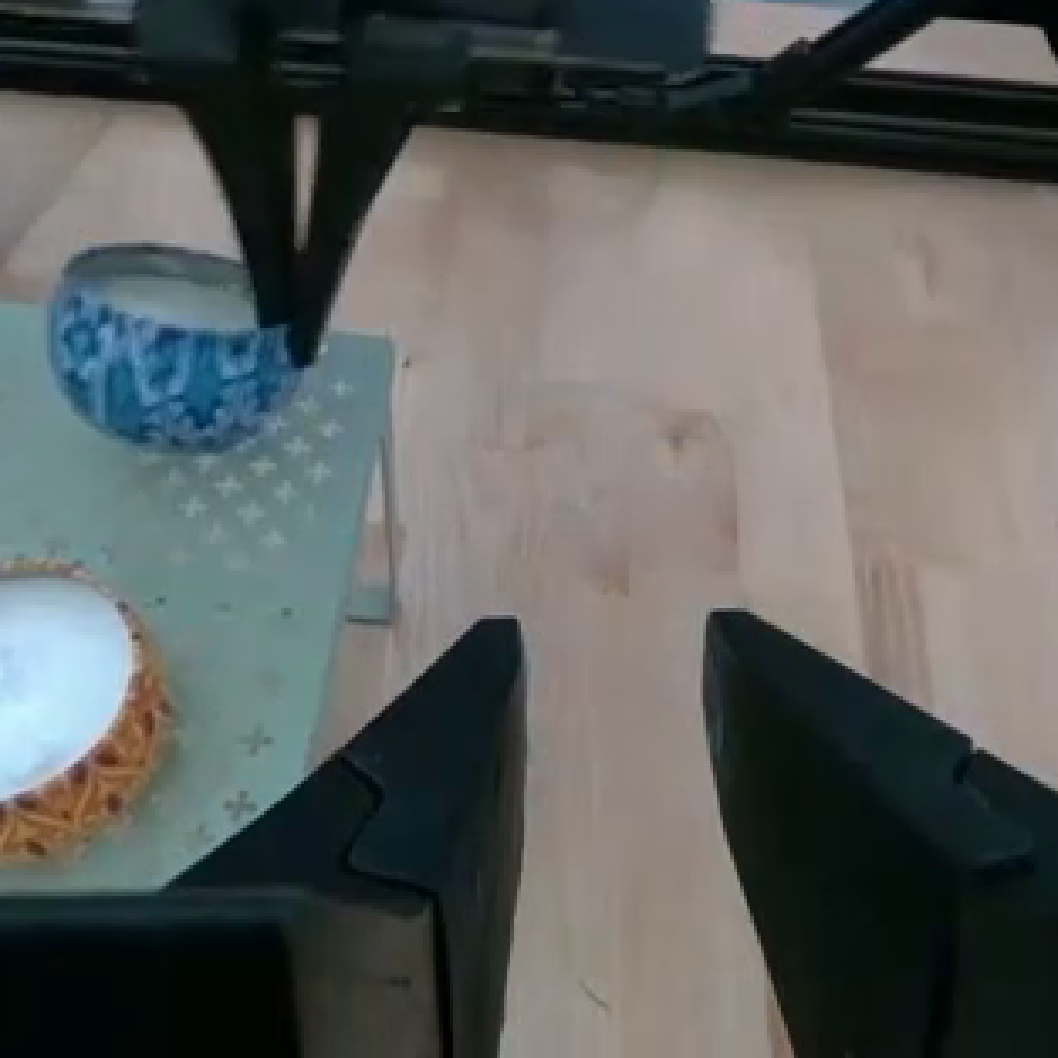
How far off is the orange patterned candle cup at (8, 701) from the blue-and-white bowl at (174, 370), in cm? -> Roughly 8.1 cm in a straight line.
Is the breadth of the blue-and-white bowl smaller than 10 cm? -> Yes
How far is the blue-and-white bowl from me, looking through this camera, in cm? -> Roughly 25.3 cm from the viewpoint.
